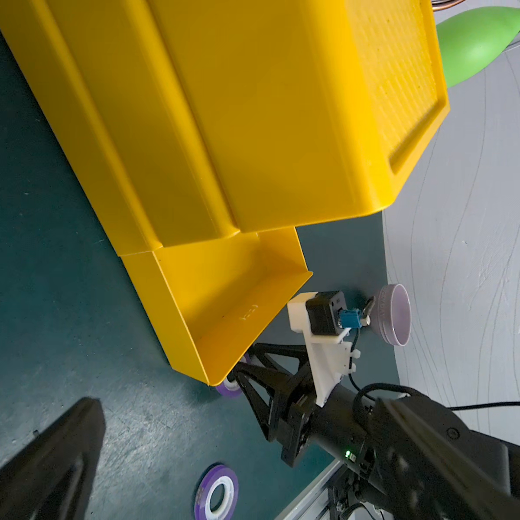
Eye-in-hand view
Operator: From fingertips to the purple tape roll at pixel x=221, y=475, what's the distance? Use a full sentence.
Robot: The gap from the gripper tips to the purple tape roll at pixel x=221, y=475 is around 26.9 cm.
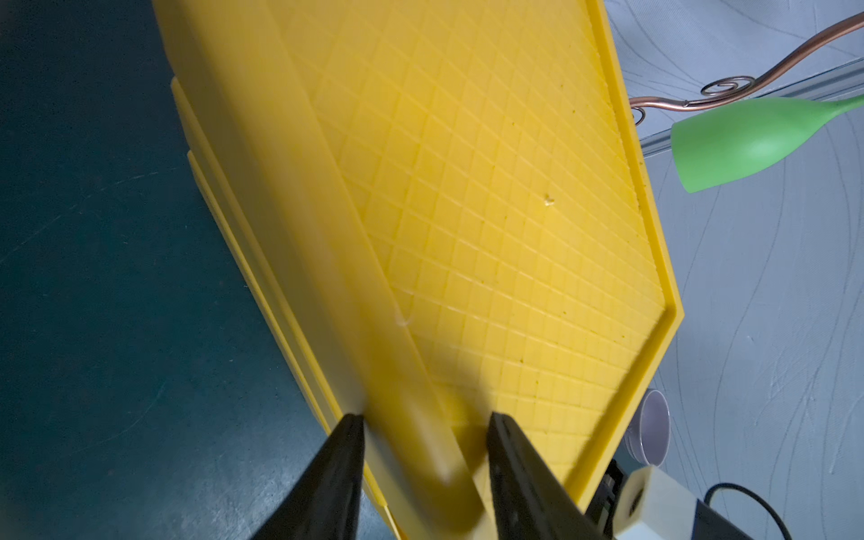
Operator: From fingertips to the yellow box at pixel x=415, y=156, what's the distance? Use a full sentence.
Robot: The gap from the gripper tips to the yellow box at pixel x=415, y=156 is around 7.9 cm.
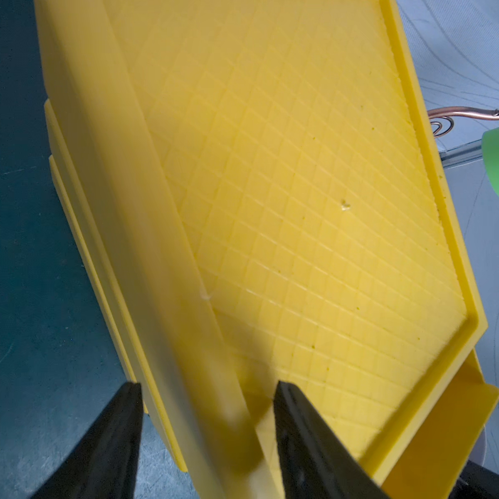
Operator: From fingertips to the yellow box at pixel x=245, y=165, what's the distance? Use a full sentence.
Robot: The gap from the gripper tips to the yellow box at pixel x=245, y=165 is around 7.7 cm.
